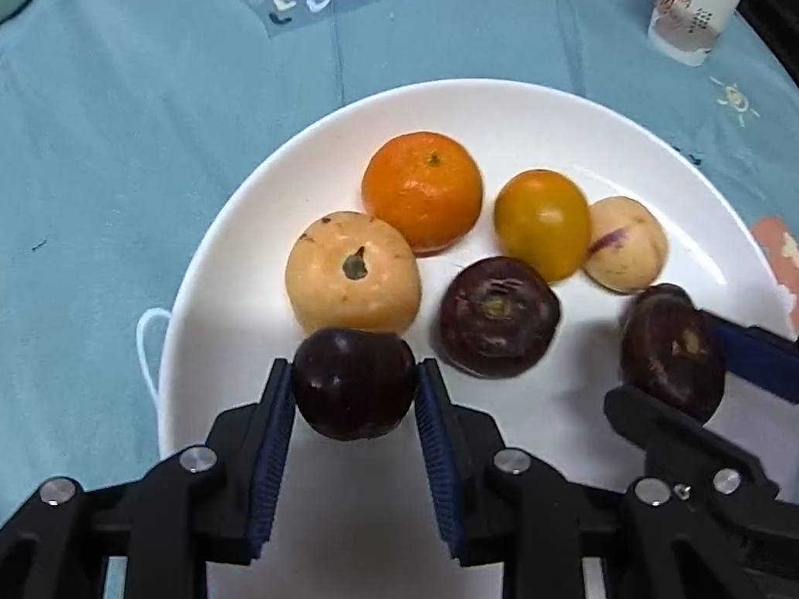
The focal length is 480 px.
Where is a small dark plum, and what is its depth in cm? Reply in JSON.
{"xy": [355, 384], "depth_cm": 10.8}
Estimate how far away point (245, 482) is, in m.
0.074
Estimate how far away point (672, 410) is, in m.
0.099
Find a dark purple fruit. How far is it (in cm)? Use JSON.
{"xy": [497, 318], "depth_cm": 14.8}
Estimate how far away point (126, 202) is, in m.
0.191
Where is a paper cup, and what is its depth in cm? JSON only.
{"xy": [694, 0], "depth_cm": 23.1}
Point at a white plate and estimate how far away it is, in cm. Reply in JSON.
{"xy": [507, 123], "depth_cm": 19.3}
